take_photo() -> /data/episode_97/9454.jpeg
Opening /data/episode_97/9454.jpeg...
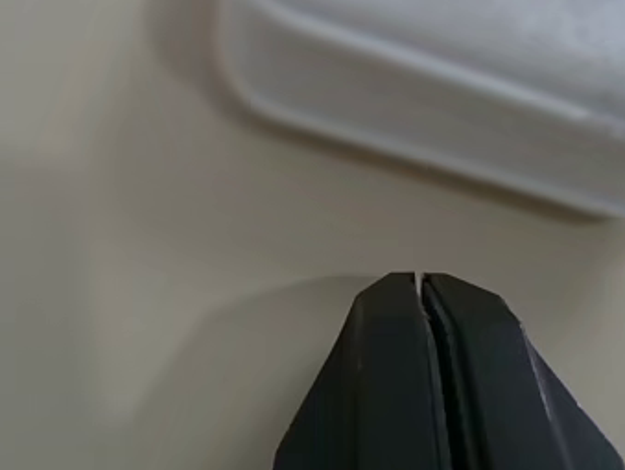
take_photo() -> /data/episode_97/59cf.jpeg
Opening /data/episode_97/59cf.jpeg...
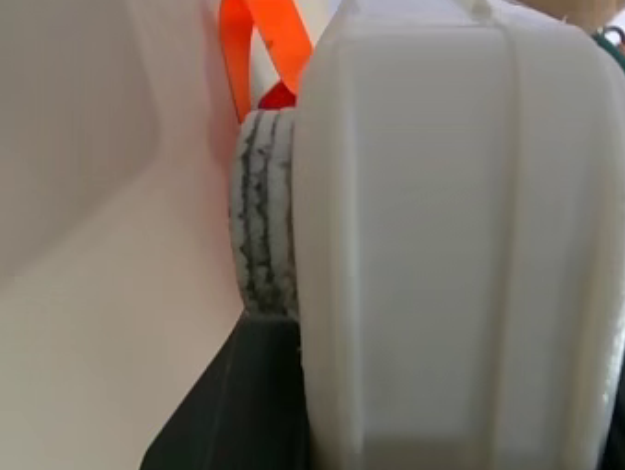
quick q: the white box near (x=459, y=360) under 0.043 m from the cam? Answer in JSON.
{"estimate": false}

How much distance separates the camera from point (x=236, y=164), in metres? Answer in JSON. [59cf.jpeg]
{"estimate_m": 0.076}

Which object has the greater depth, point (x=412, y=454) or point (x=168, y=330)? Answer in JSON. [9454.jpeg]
{"estimate": "point (x=168, y=330)"}

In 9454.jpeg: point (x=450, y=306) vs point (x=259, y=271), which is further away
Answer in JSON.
{"estimate": "point (x=259, y=271)"}

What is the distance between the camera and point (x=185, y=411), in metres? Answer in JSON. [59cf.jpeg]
{"estimate_m": 0.065}

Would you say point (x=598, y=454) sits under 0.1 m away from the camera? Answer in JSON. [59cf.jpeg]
{"estimate": true}

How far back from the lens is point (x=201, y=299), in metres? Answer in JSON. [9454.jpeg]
{"estimate_m": 0.096}

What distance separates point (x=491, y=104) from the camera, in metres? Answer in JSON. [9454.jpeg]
{"estimate_m": 0.089}

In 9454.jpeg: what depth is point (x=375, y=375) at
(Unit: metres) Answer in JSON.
{"estimate_m": 0.067}

